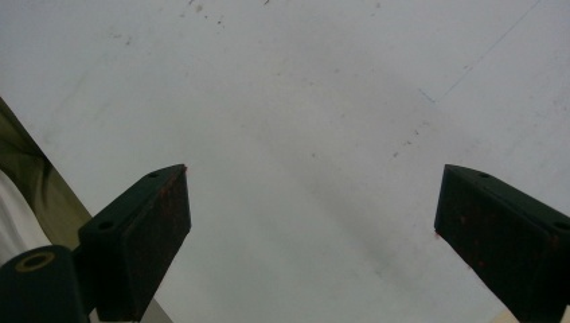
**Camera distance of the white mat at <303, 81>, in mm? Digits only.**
230

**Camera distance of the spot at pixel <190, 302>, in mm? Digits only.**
231

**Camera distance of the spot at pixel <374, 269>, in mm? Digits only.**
208

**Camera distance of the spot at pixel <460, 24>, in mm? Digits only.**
213

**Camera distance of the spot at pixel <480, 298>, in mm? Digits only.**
194

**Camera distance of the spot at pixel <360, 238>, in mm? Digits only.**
212

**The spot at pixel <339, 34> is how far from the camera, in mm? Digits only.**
227

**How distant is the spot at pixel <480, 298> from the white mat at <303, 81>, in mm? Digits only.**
197

